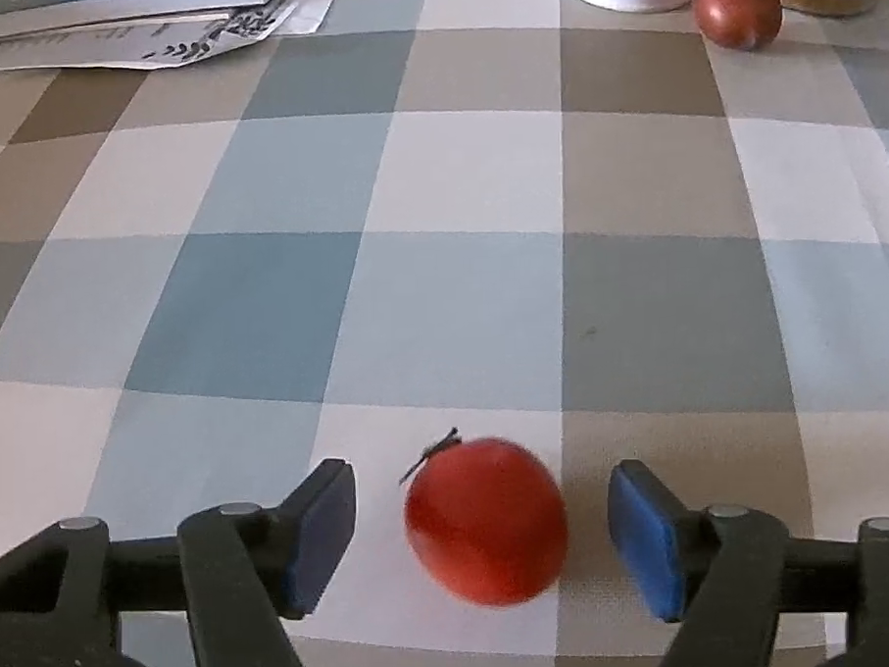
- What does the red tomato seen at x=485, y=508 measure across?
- In reality, the red tomato seen at x=485, y=508 is 1.3 in wide.
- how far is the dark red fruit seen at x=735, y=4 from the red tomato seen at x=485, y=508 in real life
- Measured in 3D, the distance from the red tomato seen at x=485, y=508 to the dark red fruit seen at x=735, y=4 is 9.5 in.
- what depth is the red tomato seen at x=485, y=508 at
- The range from the camera to the red tomato seen at x=485, y=508 is 5.5 in.
